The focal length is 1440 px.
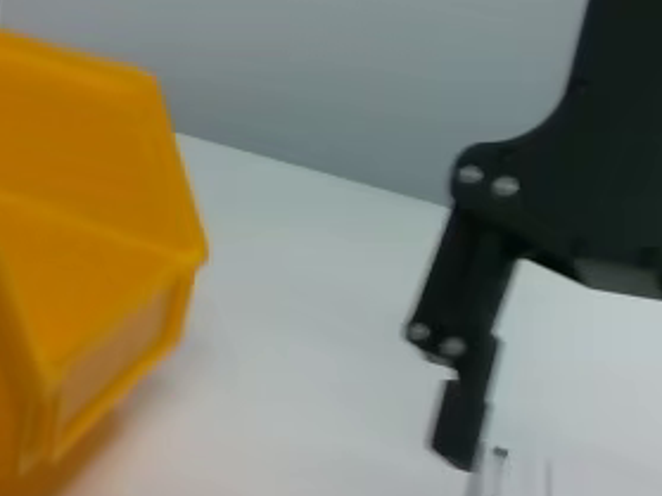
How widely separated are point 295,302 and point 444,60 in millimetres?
310

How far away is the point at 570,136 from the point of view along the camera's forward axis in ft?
1.229

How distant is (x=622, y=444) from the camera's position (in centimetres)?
61.0

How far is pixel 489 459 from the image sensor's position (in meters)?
0.565

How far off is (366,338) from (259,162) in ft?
0.745

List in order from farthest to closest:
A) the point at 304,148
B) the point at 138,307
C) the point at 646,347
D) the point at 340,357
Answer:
the point at 304,148 > the point at 646,347 > the point at 340,357 > the point at 138,307

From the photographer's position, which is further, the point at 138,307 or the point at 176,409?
the point at 176,409

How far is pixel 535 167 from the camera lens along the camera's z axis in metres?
0.376

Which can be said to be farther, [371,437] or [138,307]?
[371,437]

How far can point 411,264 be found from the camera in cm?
75.2

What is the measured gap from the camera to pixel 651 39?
37.4 centimetres

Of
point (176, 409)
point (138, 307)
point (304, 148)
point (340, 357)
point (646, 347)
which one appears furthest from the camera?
point (304, 148)

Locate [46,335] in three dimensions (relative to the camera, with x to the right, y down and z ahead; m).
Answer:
(-0.108, 0.033, 0.548)

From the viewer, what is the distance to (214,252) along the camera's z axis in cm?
70.6

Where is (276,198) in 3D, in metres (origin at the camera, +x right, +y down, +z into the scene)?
(-0.030, -0.028, 0.800)

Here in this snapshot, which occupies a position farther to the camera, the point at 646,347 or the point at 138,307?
the point at 646,347

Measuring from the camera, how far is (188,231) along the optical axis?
0.536 meters

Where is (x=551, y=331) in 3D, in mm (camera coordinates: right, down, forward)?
(107, 40, 711)

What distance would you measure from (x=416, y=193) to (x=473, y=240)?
575mm

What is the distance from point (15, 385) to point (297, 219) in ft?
1.206

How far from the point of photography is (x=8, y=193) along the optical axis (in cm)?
54.4

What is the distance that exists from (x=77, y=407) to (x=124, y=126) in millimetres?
118

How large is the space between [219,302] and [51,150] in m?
0.142
